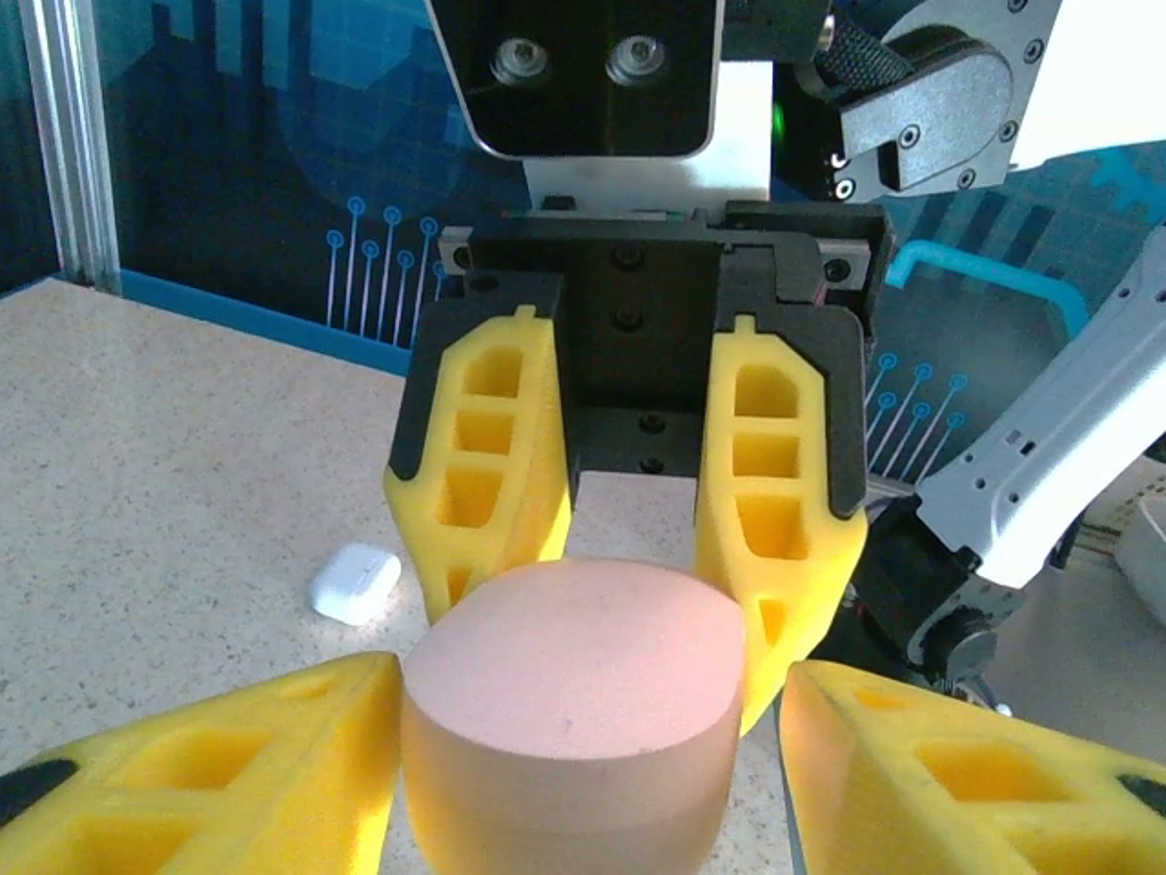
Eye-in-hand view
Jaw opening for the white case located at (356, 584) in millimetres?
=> About 45 mm across.
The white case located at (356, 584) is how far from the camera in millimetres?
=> Approximately 433 mm.
